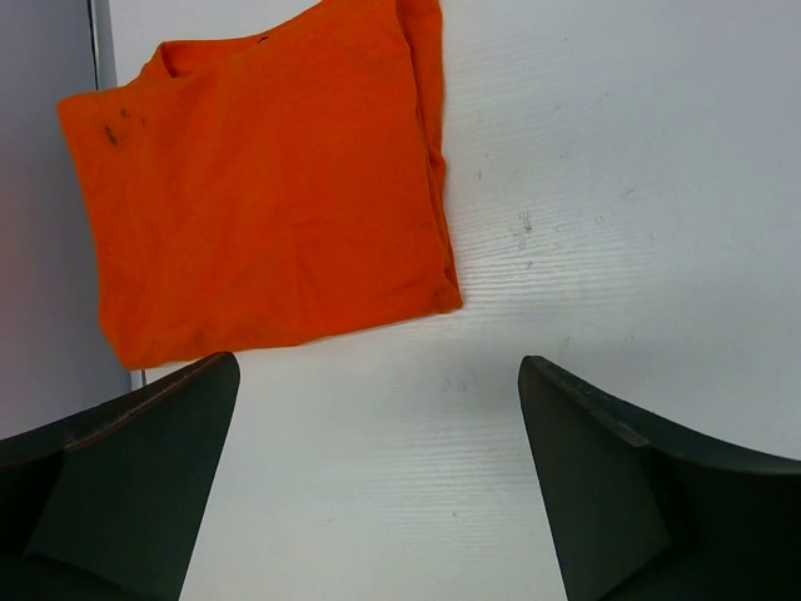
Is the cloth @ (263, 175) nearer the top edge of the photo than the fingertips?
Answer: Yes.
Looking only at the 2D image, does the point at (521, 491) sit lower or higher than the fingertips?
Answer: Lower.
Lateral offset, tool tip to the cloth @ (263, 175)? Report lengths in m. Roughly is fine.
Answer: left: 0.08
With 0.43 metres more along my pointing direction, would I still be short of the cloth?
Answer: No.
